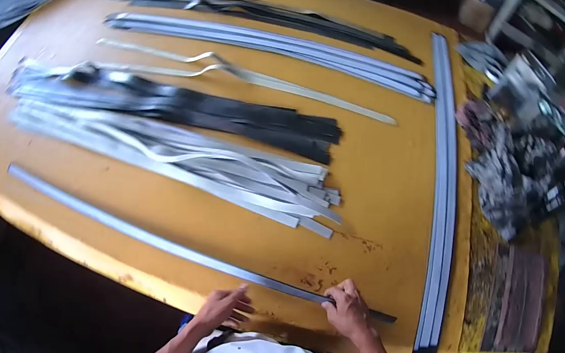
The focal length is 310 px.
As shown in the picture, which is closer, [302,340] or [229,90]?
[302,340]

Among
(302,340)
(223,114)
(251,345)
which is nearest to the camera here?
(251,345)

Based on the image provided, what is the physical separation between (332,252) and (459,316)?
14.85 inches

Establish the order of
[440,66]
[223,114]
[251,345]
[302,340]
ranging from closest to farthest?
1. [251,345]
2. [302,340]
3. [223,114]
4. [440,66]

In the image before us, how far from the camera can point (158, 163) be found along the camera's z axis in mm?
727

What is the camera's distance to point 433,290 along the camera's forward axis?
64.9 cm

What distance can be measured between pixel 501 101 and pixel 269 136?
85.3 centimetres

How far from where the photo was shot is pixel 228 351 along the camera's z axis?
17.62 inches

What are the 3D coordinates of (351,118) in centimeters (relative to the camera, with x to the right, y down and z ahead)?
(19.3, -16.0, 83.9)

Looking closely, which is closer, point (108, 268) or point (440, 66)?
point (108, 268)

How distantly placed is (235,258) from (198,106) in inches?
16.36

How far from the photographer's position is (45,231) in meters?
0.669

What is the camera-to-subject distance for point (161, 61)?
0.868 m

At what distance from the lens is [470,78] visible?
0.952m

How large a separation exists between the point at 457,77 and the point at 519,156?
38.2cm

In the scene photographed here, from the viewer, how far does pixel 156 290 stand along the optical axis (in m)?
0.654

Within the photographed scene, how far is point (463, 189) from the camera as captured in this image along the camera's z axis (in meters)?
0.774

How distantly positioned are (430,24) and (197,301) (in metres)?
1.256

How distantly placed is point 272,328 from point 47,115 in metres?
0.911

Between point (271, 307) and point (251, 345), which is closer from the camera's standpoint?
point (251, 345)

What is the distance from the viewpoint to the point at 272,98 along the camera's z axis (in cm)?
82.3

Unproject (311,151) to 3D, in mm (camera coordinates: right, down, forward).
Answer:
(74, -63, 788)

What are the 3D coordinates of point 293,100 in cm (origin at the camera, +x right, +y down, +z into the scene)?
(3.0, -20.7, 82.8)
